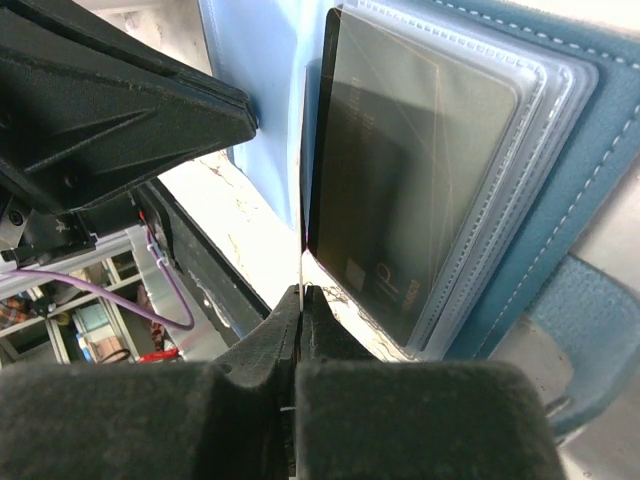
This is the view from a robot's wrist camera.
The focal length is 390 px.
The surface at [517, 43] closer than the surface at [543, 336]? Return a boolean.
true
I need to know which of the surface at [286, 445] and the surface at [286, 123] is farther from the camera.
surface at [286, 123]
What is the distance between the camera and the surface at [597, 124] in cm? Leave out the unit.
7
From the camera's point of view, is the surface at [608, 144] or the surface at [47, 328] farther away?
surface at [47, 328]
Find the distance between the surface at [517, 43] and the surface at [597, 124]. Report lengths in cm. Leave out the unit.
2
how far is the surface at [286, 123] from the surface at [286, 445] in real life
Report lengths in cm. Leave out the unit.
10
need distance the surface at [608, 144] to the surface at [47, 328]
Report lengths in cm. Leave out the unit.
306
